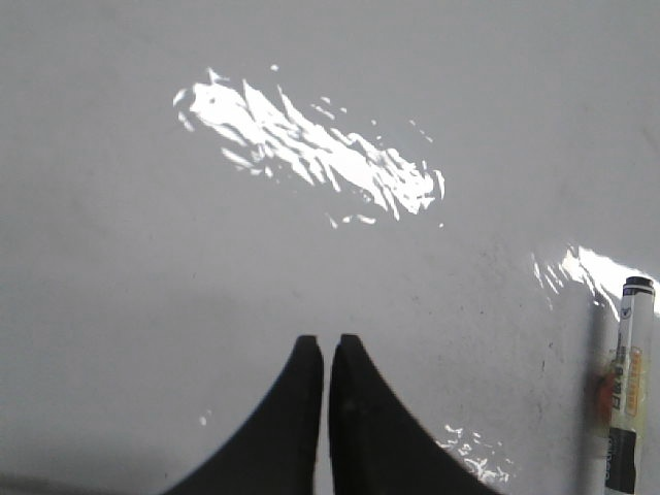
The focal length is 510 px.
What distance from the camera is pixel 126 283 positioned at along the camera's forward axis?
18.7cm

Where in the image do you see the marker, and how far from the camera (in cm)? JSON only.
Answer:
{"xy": [624, 392], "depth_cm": 25.6}

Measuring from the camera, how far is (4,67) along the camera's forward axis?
0.18 meters

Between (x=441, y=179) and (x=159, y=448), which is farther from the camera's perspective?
(x=441, y=179)

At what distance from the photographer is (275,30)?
0.743 ft

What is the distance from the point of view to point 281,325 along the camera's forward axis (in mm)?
210

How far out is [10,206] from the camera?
175 millimetres

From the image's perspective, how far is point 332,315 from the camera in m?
0.22

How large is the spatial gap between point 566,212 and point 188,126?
0.21 metres

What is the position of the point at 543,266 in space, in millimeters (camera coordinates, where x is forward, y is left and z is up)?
(277, -116, -21)

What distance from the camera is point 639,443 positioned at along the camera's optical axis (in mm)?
250

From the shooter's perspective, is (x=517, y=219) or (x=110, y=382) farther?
(x=517, y=219)

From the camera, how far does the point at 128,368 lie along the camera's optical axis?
0.18m

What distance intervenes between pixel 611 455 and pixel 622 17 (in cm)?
26.5

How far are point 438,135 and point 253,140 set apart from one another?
98mm

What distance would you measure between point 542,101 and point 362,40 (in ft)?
0.39

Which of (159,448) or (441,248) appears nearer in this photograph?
(159,448)

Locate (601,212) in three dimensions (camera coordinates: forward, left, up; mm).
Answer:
(303, -160, 8)
